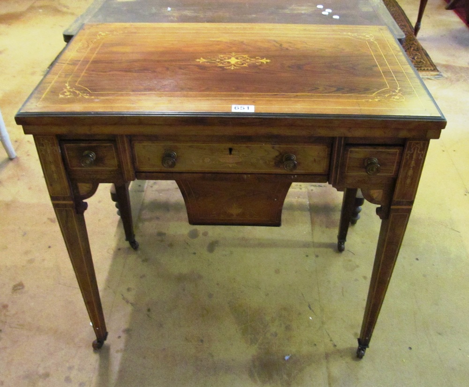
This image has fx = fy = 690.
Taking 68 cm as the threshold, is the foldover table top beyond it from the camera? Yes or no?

yes

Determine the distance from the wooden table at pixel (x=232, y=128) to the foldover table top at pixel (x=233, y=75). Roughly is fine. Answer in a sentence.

My estimate is 15 cm.

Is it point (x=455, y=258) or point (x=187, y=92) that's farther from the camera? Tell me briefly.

Probably point (x=455, y=258).

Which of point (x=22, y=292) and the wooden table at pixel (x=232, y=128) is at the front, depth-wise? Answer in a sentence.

It's the wooden table at pixel (x=232, y=128).

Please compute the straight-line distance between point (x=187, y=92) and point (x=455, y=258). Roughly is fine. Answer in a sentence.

It comes to 93 cm.

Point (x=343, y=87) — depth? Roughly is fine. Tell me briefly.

Looks like 130 cm.

